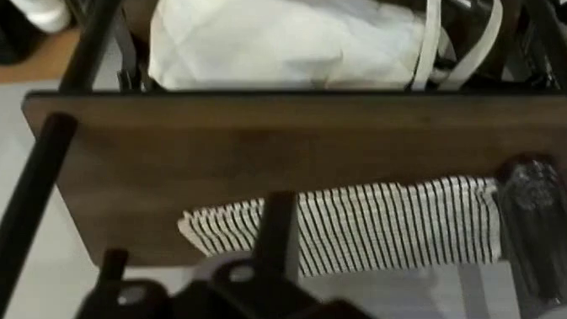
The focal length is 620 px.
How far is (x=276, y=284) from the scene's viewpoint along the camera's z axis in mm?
114

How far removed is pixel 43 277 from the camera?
2.944ft

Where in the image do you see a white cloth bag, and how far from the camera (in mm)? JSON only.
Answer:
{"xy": [291, 34], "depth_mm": 484}

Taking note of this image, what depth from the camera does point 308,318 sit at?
0.313 ft

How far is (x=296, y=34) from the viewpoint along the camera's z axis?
1.587 ft
